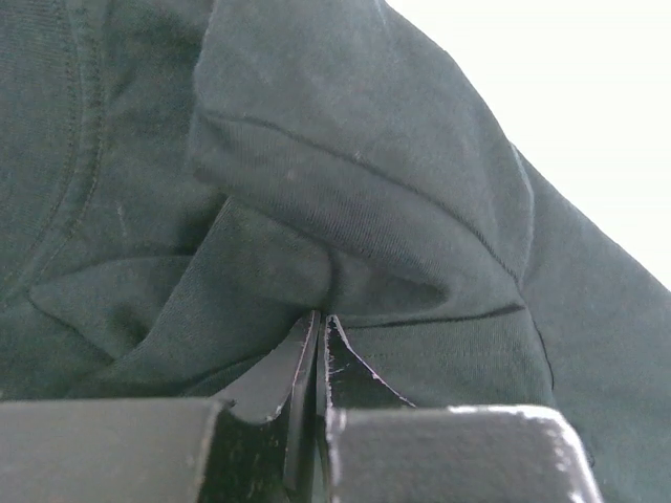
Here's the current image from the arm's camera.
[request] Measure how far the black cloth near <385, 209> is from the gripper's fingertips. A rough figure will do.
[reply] About 2 in
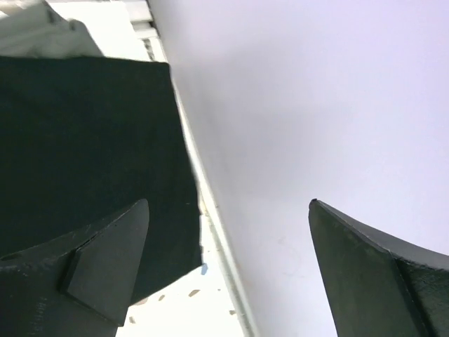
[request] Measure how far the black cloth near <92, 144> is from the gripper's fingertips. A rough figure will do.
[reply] About 6 in
